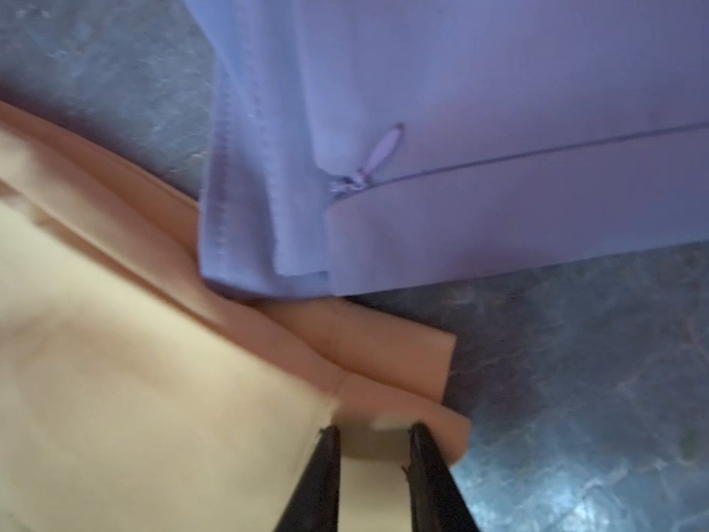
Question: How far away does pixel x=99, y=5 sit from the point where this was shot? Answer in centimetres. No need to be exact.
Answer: 16 centimeters.

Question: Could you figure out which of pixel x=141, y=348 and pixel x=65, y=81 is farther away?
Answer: Pixel x=65, y=81.

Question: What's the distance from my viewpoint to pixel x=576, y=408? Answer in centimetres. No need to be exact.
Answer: 10 centimeters.

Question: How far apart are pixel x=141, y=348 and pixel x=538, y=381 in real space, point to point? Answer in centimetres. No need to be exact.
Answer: 13 centimeters.

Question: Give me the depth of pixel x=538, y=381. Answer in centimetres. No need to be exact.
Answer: 11 centimeters.

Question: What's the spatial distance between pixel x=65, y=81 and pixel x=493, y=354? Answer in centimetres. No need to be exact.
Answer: 22 centimeters.

